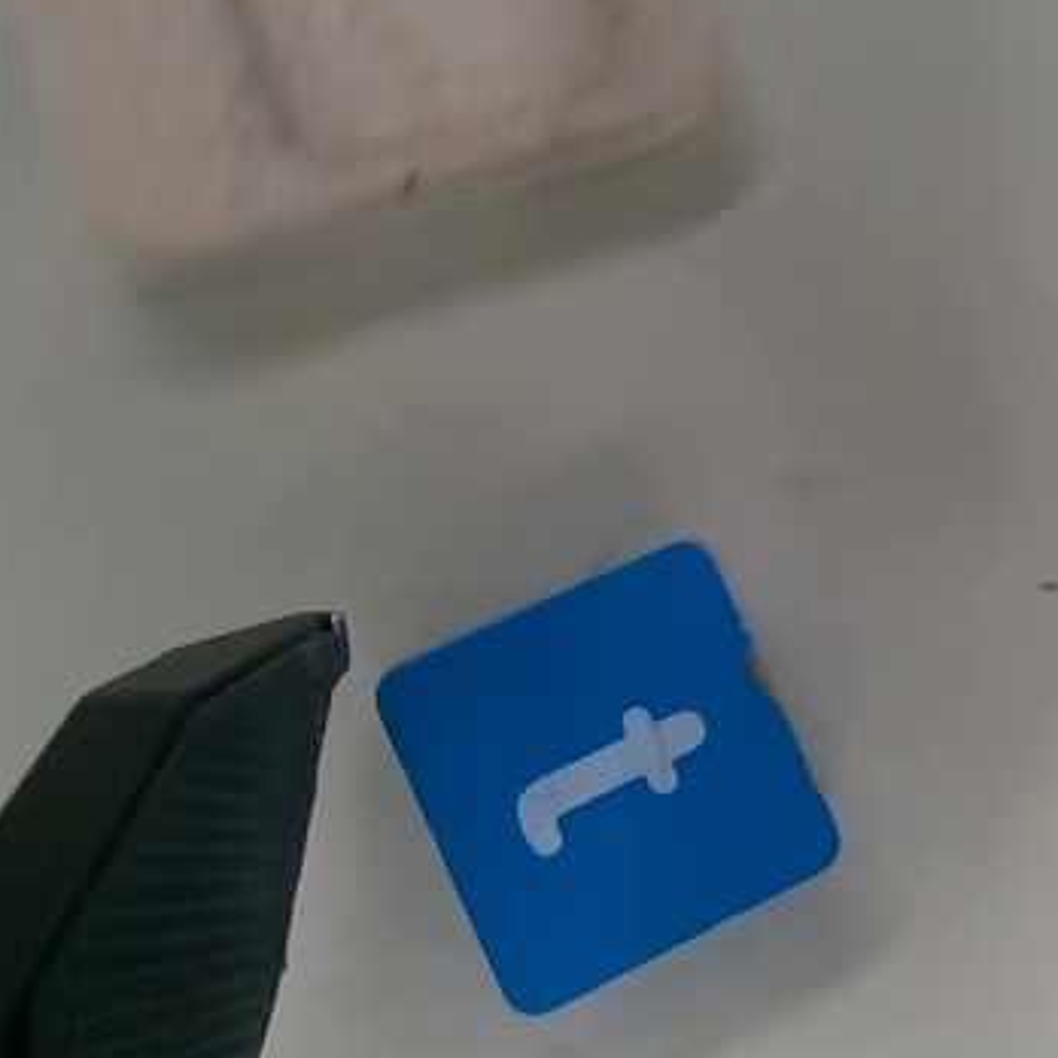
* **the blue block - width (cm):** 3.3
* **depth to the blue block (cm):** 10.9
